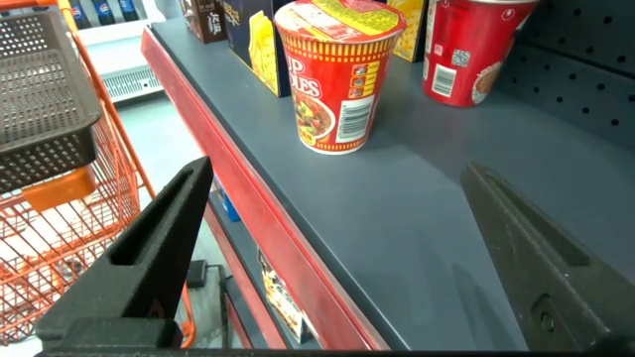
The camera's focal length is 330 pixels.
How far is the point at (355, 47) from me, looking through this camera?
[A] 13.9 inches
[B] 22.3 inches
[C] 8.6 inches
C
Estimate the camera's range to the point at (320, 47).
[A] 5.3 inches
[B] 8.8 inches
B
Estimate the real-world distance between the point at (355, 47) and the point at (320, 47).
[A] 0.4 inches
[B] 0.9 inches
B
